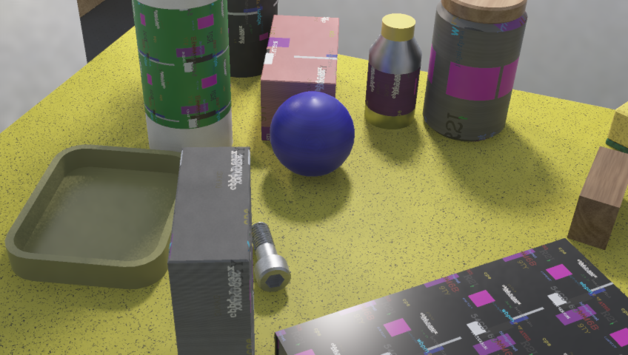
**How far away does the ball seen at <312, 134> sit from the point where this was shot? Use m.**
0.638

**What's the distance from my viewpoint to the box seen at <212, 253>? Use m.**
0.368

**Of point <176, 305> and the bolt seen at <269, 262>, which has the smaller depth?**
point <176, 305>

